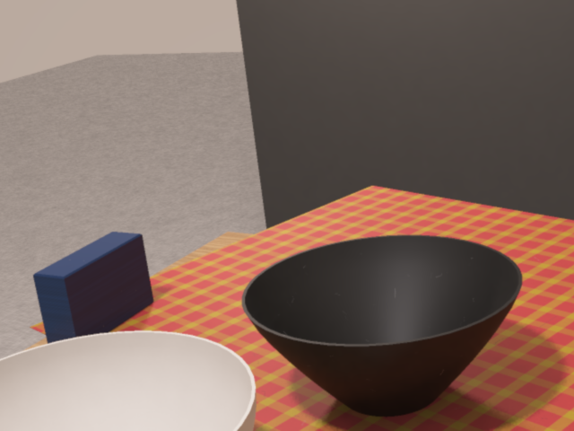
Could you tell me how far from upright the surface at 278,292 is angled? 31 deg
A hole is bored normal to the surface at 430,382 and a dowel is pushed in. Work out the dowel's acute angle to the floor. 38 deg
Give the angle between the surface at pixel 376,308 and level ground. 52 deg
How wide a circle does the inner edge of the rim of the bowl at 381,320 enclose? 4.5 in
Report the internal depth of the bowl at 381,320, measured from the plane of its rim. 1.7 in
